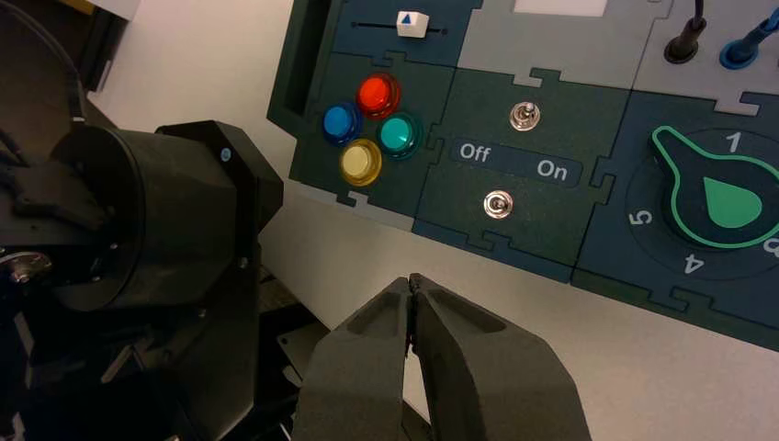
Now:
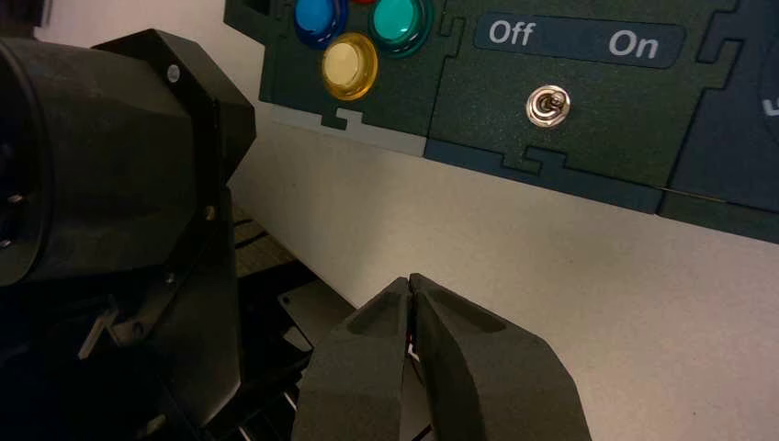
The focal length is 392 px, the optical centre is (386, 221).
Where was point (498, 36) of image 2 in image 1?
[466, 153]
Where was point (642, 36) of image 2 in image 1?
[557, 165]
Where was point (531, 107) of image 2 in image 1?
[487, 204]
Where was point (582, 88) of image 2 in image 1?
[521, 195]
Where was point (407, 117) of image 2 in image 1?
[401, 202]
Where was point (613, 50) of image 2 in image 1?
[539, 172]
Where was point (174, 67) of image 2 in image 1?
[227, 150]
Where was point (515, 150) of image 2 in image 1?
[476, 232]
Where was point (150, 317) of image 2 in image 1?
[178, 346]
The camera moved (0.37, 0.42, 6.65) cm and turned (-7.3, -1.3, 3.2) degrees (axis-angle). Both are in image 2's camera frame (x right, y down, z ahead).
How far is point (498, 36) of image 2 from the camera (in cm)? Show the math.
Same point in image 1: (466, 153)
Lens distortion: small
Without the rotation = (466, 153) rotated by (7.3, 1.3, -3.2) degrees = (473, 95)
Disparity in y = 95 - 36 = 59 px
Pixels from centre = 95 - 221 = -126 px
Depth = (focal length * move down - pixels from centre * move ahead) / disparity = (392 * 0.42 - (-126) * 6.65) / 59 = (164.64 - (-837.9)) / 59 = 1002.54 / 59 = 17.0 cm
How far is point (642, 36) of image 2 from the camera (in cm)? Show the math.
Same point in image 1: (557, 165)
Lens distortion: small
Without the rotation = (557, 165) rotated by (7.3, 1.3, -3.2) degrees = (568, 102)
Disparity in x = 568 - 642 = -74 px
Pixels from centre = 568 - 386 = 182 px
Depth = (focal length * move right - pixels from centre * move ahead) / disparity = (392 * 0.37 - 182 * 6.65) / (-74) = (145.04 - 1210.3) / (-74) = -1065.26 / (-74) = 14.4 cm
